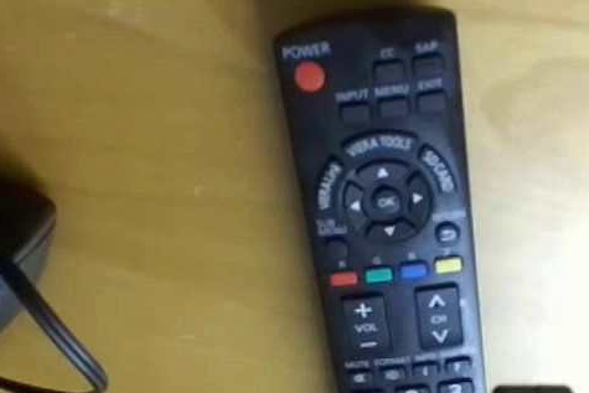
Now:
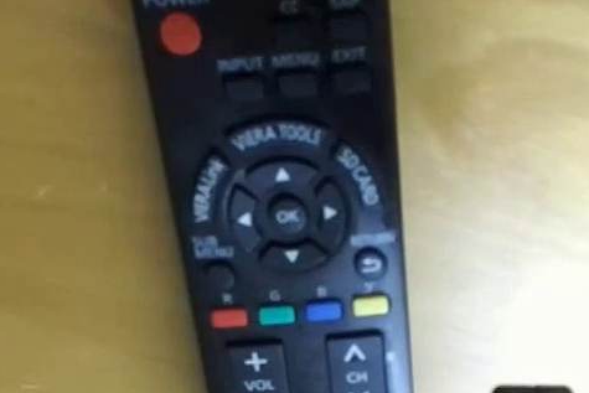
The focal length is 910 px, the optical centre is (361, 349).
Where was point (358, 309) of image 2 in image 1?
[439, 268]
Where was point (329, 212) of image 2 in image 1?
[416, 197]
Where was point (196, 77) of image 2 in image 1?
[320, 106]
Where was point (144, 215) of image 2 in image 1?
[274, 203]
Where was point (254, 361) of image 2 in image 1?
[362, 310]
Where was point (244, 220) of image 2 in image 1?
[355, 206]
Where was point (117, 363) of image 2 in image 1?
[253, 316]
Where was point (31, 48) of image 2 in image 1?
[192, 86]
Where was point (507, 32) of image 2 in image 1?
[545, 54]
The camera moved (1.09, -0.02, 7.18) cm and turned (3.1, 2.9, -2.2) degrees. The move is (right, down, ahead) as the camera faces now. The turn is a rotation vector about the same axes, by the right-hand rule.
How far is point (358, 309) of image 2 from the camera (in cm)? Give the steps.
Match in image 1: (439, 268)
Lens distortion: small
Without the rotation = (439, 268) rotated by (-3.1, -2.9, 2.2) degrees = (395, 320)
Shift in x = 395 - 358 = 37 px
Pixels from centre = 395 - 361 = 34 px
Depth = (focal length × move right - pixels from centre × move ahead) / shift = (910 × 1.09 - 34 × 7.18) / 37 = (991.9 - 244.12) / 37 = 747.78 / 37 = 20.2 cm
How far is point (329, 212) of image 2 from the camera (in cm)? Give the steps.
Match in image 1: (416, 197)
Lens distortion: small
Without the rotation = (416, 197) rotated by (-3.1, -2.9, 2.2) degrees = (374, 249)
Shift in x = 374 - 329 = 45 px
Pixels from centre = 374 - 361 = 13 px
Depth = (focal length × move right - pixels from centre × move ahead) / shift = (910 × 1.09 - 13 × 7.18) / 45 = (991.9 - 93.34) / 45 = 898.56 / 45 = 20.0 cm
